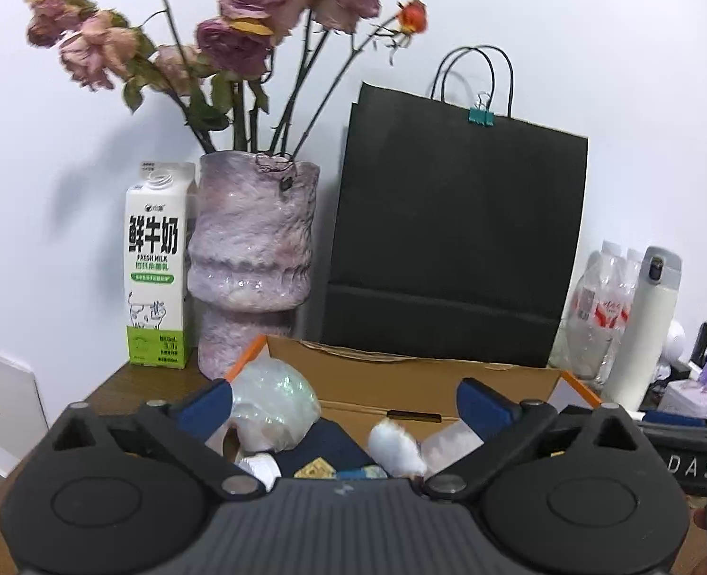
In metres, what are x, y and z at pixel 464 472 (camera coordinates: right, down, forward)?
(0.023, 0.038, 0.063)

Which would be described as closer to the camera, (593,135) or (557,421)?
(557,421)

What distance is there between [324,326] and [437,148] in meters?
0.208

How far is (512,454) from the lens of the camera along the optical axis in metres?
0.068

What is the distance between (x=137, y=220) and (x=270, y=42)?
0.748 feet

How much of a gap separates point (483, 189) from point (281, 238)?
20.3 centimetres

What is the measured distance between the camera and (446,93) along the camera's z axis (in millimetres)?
397

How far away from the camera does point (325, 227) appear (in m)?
0.431

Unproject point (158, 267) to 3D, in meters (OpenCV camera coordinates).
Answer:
(-0.209, -0.022, 0.339)

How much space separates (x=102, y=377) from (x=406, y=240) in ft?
1.760

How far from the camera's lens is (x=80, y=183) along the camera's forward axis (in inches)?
16.03

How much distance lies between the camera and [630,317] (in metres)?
0.353

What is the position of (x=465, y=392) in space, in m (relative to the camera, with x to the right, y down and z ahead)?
(0.044, 0.041, 0.130)

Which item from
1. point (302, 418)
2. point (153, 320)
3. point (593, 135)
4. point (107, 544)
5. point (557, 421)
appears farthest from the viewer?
point (593, 135)

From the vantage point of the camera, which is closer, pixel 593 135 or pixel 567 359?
pixel 567 359

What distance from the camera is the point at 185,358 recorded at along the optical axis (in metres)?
0.381

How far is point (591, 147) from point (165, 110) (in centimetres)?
61.3

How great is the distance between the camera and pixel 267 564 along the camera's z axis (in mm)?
38

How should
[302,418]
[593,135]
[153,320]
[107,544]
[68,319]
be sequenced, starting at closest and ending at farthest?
[107,544]
[302,418]
[153,320]
[593,135]
[68,319]

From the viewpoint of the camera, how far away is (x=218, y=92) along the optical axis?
28.9 cm

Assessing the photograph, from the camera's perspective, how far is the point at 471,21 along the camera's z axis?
36.7 centimetres

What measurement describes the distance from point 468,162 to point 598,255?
0.300 m
